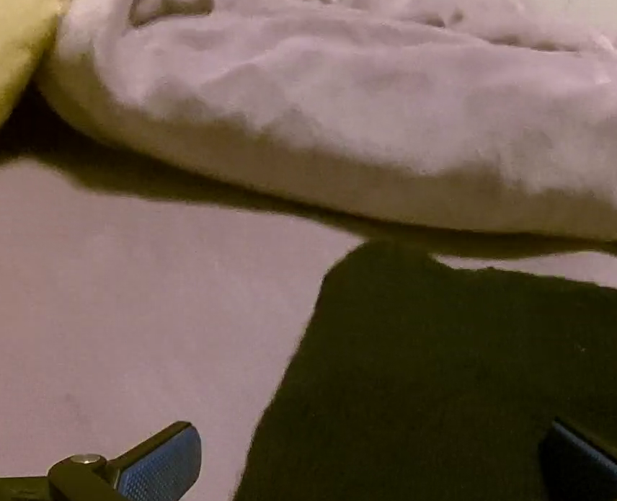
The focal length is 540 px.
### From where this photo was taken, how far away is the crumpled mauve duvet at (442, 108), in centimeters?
Measured from the camera, the crumpled mauve duvet at (442, 108) is 31.7 cm away.

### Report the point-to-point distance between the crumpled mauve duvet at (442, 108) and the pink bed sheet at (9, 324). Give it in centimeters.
The actual distance between the crumpled mauve duvet at (442, 108) and the pink bed sheet at (9, 324) is close to 27.0 cm.

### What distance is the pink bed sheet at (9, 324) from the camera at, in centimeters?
The z-distance from the camera to the pink bed sheet at (9, 324) is 22.9 cm.

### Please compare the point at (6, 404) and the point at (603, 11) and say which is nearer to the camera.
Looking at the point at (6, 404) and the point at (603, 11), the camera sits closer to the point at (6, 404).

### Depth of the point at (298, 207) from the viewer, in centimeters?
The estimated depth of the point at (298, 207) from the camera is 34.9 cm.

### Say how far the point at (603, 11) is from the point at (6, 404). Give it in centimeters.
The distance from the point at (603, 11) to the point at (6, 404) is 195.1 cm.

